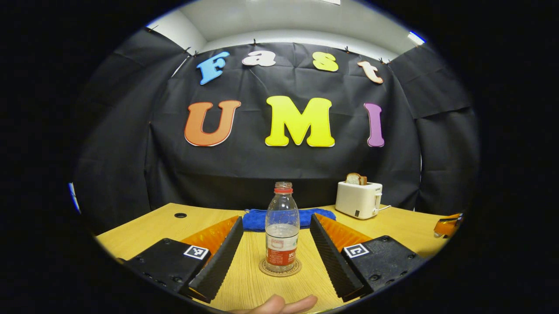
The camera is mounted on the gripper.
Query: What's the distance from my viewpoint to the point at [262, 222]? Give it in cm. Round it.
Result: 42 centimetres
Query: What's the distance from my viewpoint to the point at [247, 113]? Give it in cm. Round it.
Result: 63 centimetres
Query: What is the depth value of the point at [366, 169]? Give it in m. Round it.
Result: 0.66 metres
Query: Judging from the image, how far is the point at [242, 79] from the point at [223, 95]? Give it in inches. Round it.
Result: 6 inches
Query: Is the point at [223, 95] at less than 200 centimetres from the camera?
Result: yep
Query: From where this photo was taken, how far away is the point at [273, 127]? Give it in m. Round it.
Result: 0.63 metres
